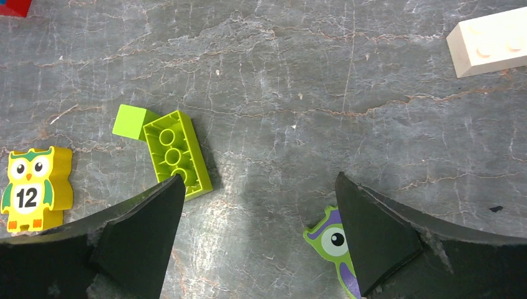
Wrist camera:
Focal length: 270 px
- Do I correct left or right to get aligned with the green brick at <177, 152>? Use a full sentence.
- Aligning the TCP with the green brick at <177, 152> requires a shift to the left.
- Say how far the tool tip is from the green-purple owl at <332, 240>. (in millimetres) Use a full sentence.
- The distance separating the green-purple owl at <332, 240> from the fingertips is 63 millimetres.
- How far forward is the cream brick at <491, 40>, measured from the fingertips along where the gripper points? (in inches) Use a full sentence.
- The cream brick at <491, 40> lies ahead of the gripper tips, along the gripper axis, by 3.0 inches.
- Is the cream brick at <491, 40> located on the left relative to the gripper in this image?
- no
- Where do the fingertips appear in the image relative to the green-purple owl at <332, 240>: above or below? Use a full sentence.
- In the image, the fingertips are above the green-purple owl at <332, 240>.
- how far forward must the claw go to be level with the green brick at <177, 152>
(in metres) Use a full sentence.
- Moving straight along its axis, the tool tip reaches the level of the green brick at <177, 152> after 0.045 metres.
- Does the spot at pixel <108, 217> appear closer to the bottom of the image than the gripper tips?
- Yes.
